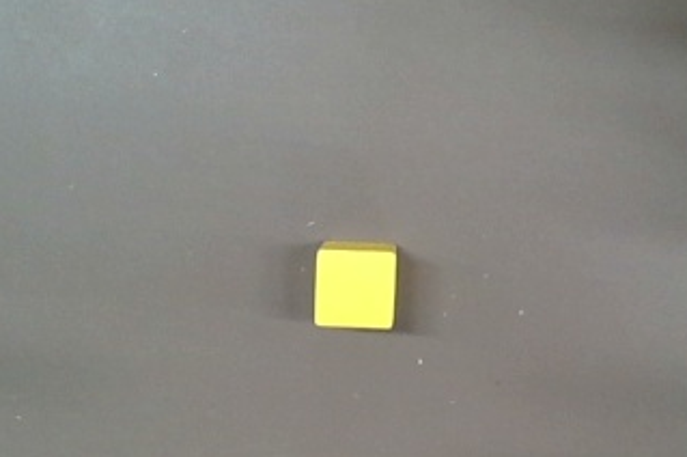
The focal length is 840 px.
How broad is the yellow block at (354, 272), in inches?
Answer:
2.0 inches, roughly.
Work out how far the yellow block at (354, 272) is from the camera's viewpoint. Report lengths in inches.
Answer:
Its depth is about 20.8 inches.
